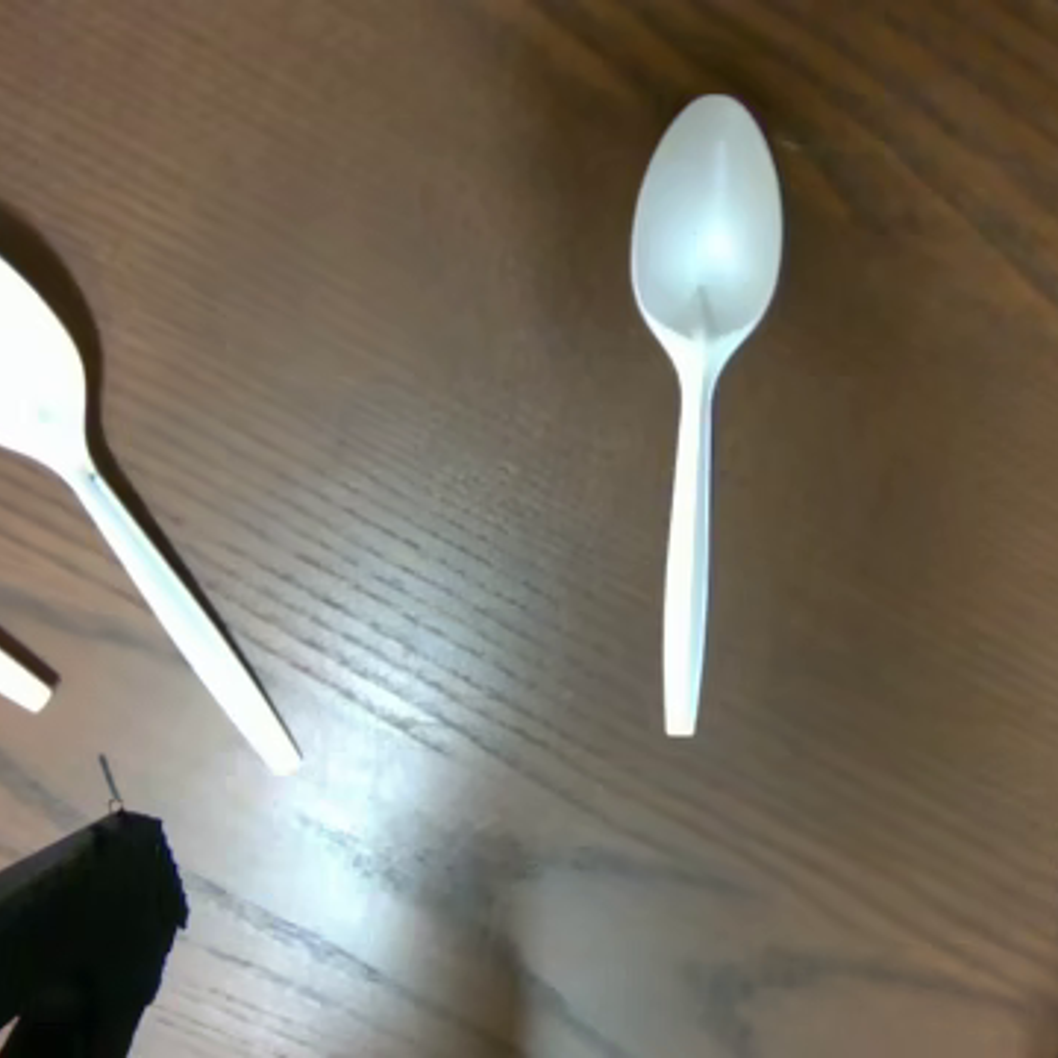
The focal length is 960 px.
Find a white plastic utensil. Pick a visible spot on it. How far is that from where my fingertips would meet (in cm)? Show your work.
Where the fingertips would meet: at (598, 868), depth ≈ 9.5 cm
White plastic utensil: at (709, 216), depth ≈ 23.7 cm
Ahead = object depth - fingertip depth = 23.7 - 9.5 = 14.2 cm
Right of the fingertips ≈ 2.6 cm
Down from the fingertips ≈ -11.2 cm
Distance = sqrt(ahead^2 + right^2 + down^2) = sqrt(14.2^2 + 2.6^2 + (-11.2)^2) = 18.3 cm
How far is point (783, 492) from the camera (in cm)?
26.3
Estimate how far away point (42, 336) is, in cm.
23.8
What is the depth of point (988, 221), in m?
0.25
